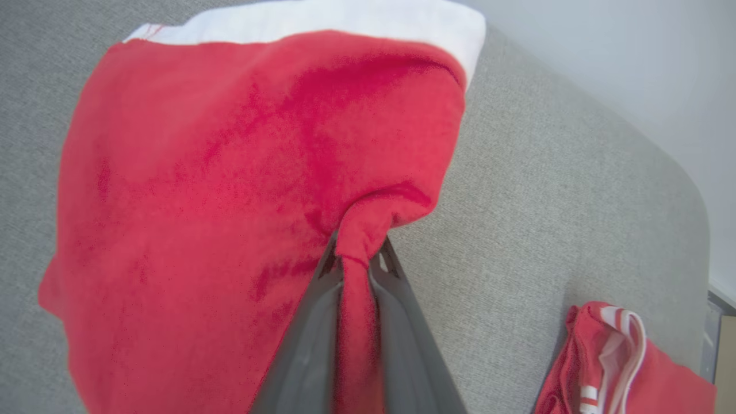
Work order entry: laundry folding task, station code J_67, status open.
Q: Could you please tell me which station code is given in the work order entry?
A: The station code given is J_67.
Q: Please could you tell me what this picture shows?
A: The picture shows a close view of a dark gripper grasping red cloth with a white edge, with another red and white fabric item nearby on a grey surface.
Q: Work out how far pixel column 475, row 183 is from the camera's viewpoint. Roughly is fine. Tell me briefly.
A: 203 millimetres or so.
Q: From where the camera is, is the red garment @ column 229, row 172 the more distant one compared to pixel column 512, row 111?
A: No.
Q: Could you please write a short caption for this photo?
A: A gripper pinches a fold of red fabric over a grey surface.
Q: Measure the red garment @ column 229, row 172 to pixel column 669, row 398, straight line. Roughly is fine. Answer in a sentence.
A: My estimate is 336 millimetres.
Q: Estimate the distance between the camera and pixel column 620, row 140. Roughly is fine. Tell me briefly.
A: Depth: 270 millimetres.
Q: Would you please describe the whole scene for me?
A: A dark two-fingered gripper reaches in from the bottom of the view and holds a bunched fold of red cloth with a white edge. The cloth lies over a grey, fabric-like surface with a rounded corner. Another red item with white stripes sits at the lower right, and a pale area fills the upper right corner.
